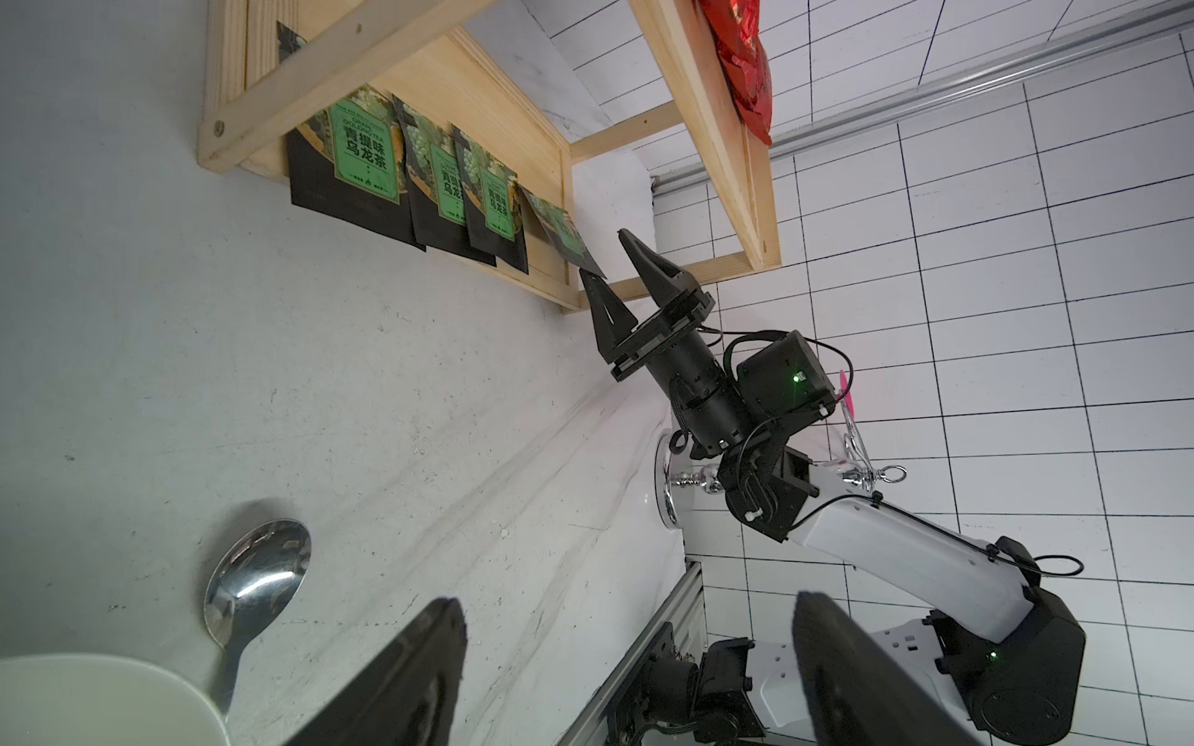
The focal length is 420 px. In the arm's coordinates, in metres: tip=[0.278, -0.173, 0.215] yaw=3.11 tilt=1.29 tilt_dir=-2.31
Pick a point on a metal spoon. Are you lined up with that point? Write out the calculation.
Metal spoon: at (259, 573)
Going straight down, the gripper lands at: (177, 582)
Offset right in the picture ≈ 0.021 m
Offset up in the picture ≈ 0.002 m
Picture right, in the arm's axes = (cos(yaw), sin(yaw)) = (cos(3.11), sin(3.11)) = (-1.000, 0.032)
Picture up, in the arm's axes = (-sin(yaw), cos(yaw)) = (-0.032, -1.000)
Move = offset right · picture right + offset up · picture up = 0.021 · (-1.000, 0.032) + 0.002 · (-0.032, -1.000) = (-0.021, -0.001) m
New position = tip + move = (0.278, -0.173) + (-0.021, -0.001) = (0.257, -0.174) m
Length of the move = √((-0.021)² + (-0.001)²) = 0.021 m
Lined up (within 0.02 m)? 0.021 ≥ 0.02, so no
